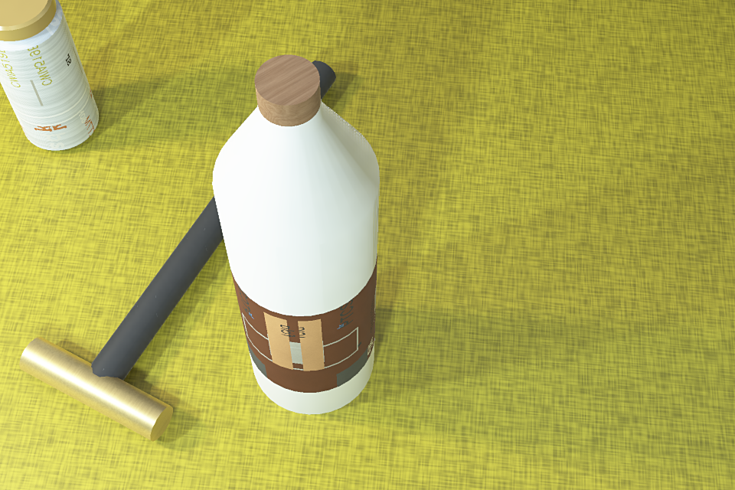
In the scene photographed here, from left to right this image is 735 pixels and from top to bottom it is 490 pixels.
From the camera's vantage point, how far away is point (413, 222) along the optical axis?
79.5cm

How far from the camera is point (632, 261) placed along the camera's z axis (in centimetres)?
77.9

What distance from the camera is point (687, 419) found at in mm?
715

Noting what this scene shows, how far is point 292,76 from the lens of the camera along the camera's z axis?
46.9 centimetres

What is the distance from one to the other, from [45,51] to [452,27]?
13.90 inches

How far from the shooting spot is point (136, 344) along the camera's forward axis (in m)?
0.72

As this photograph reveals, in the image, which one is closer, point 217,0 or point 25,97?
point 25,97

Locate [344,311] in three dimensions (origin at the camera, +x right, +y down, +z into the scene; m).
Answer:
(-0.014, 0.039, 0.593)

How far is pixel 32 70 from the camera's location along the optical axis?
0.74 m

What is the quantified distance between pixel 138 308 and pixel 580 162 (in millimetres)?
368

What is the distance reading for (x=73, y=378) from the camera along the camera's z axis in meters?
0.70

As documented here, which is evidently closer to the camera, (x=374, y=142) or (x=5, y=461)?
(x=5, y=461)

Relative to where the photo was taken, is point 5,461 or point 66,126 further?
point 66,126

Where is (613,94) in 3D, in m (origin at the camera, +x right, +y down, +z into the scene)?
(0.208, -0.127, 0.861)

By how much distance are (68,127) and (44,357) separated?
0.640 feet

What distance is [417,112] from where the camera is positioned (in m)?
0.85

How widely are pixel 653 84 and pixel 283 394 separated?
421 millimetres
